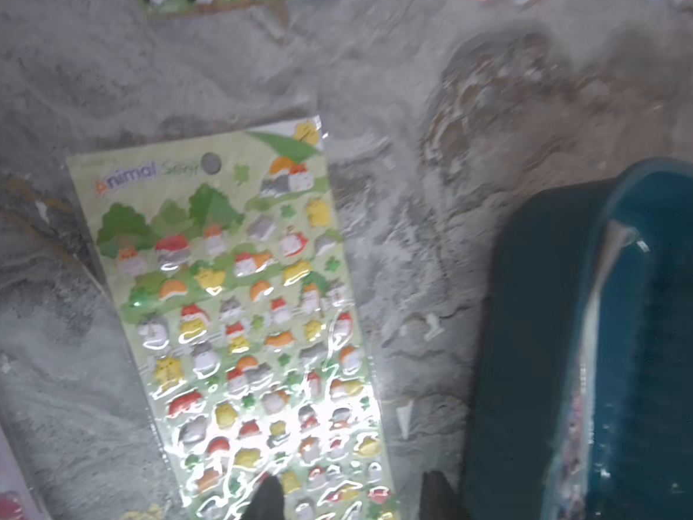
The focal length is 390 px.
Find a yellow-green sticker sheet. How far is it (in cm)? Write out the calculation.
Pixel: (212, 223)
Endpoints: (147, 391), (363, 345)
Apparent size = sqrt((363 - 147)^2 + (391 - 345)^2) = 221 px
Actual size: about 9.5 cm
Depth = focal length * actual size / apparent size = 390 * 9.5 / 221 = 16.8 cm
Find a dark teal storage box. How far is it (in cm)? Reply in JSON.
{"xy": [685, 287], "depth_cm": 24.5}
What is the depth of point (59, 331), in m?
0.145
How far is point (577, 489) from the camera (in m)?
0.271
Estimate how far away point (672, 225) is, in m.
0.242
